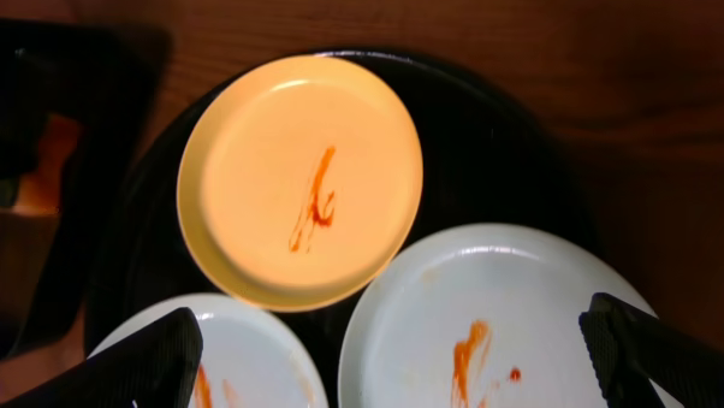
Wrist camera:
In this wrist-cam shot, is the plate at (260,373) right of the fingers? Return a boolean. false
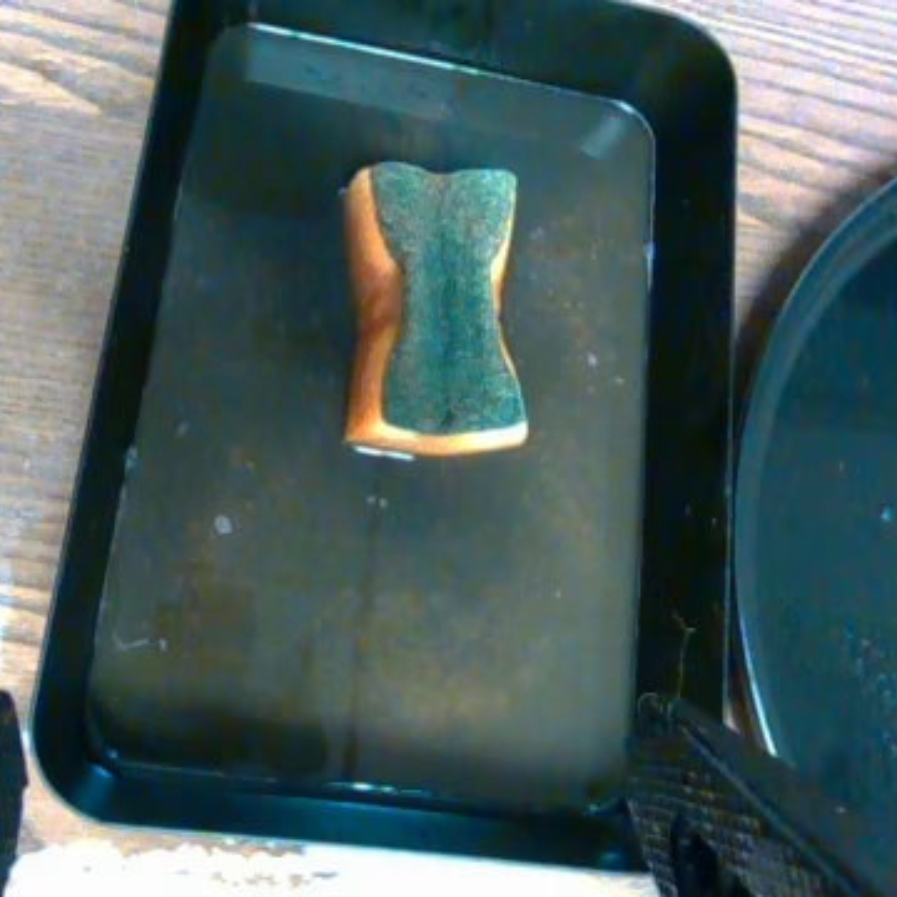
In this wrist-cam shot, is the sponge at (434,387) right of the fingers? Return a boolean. true
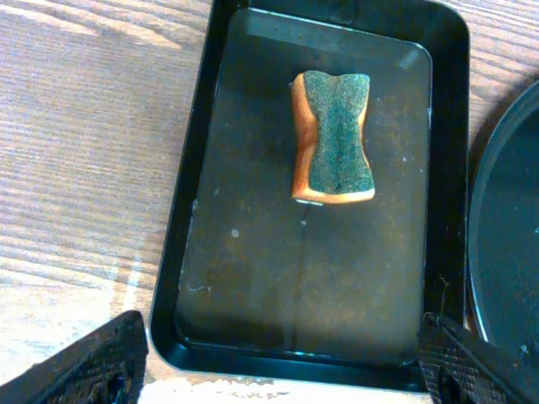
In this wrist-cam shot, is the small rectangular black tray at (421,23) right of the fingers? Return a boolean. true
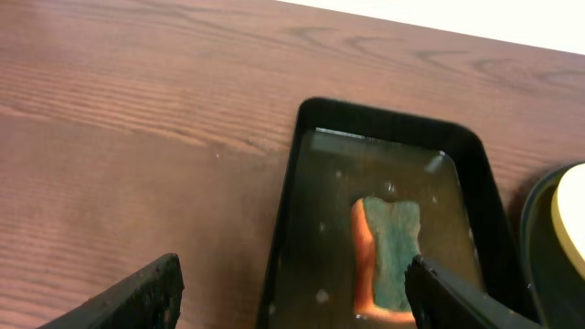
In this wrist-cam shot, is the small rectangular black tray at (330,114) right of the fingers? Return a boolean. true
